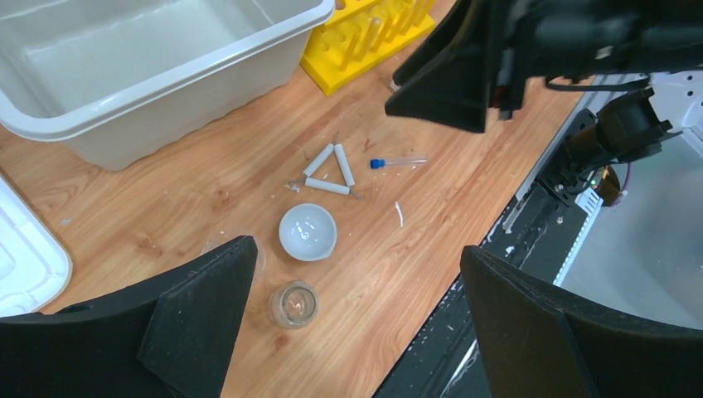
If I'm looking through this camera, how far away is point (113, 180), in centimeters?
Along the camera's viewing axis, point (113, 180) is 37.4 centimeters out.
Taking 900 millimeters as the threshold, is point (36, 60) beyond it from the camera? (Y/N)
N
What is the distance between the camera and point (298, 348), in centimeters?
Point (298, 348) appears at a camera distance of 38.3 centimeters.
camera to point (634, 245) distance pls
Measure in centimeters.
The z-distance from the camera to point (634, 245) is 57.5 centimeters.
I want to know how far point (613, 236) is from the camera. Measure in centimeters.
The distance between the lens and point (613, 236) is 56.6 centimeters.
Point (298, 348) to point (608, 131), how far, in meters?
Measured point to point, point (298, 348) and point (608, 131) are 0.497 meters apart.
